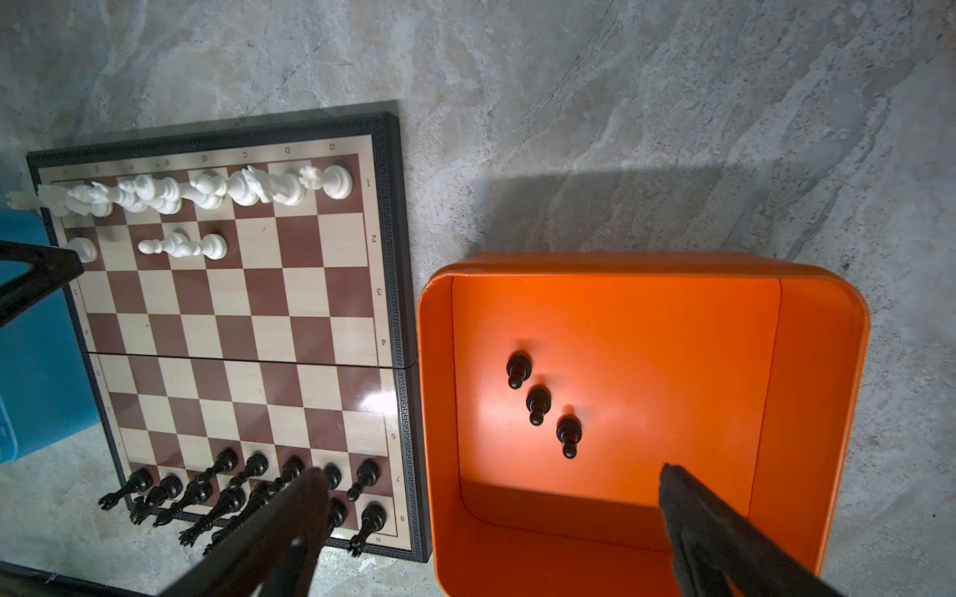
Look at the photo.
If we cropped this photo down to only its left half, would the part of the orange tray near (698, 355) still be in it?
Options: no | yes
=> no
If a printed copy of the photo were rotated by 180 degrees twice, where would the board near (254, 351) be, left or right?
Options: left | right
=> left
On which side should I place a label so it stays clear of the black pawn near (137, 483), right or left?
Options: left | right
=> right
